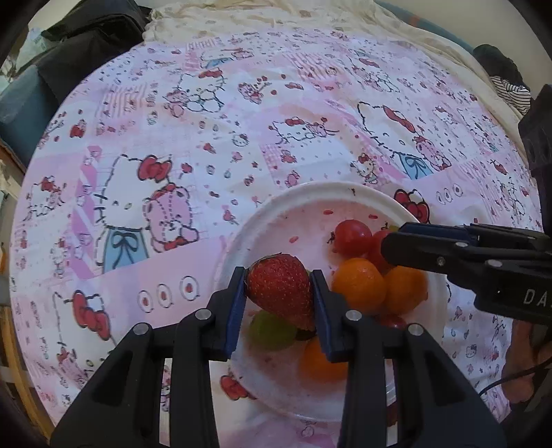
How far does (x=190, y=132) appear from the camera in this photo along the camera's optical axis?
213 millimetres

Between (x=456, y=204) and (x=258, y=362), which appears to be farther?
(x=456, y=204)

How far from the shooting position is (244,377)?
0.362 feet

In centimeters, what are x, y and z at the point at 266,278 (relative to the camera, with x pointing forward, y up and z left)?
(10.3, -2.9, 0.6)

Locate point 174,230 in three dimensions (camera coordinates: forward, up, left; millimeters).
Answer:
(157, -8, 83)

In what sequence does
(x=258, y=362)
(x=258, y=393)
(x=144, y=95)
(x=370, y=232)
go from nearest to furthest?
(x=258, y=393) < (x=258, y=362) < (x=370, y=232) < (x=144, y=95)

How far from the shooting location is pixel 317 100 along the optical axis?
0.258 m

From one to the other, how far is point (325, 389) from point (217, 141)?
0.253m

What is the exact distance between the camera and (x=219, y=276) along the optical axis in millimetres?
141

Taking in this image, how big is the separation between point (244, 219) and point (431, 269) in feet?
0.459

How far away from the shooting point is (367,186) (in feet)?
0.604

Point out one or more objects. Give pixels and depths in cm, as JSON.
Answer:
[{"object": "pink Hello Kitty bedspread", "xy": [173, 138], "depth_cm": 20.7}, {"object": "red strawberry", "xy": [280, 288], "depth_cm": 10.1}, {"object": "white plate", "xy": [311, 196], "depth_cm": 18.1}, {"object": "green grape", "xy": [271, 331], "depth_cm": 12.6}]

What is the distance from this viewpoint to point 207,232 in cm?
16.1

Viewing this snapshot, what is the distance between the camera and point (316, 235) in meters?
0.184

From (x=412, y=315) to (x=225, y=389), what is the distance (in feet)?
0.546

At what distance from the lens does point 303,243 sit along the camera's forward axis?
0.593ft

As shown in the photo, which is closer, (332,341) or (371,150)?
(332,341)

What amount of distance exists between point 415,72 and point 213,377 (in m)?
0.707
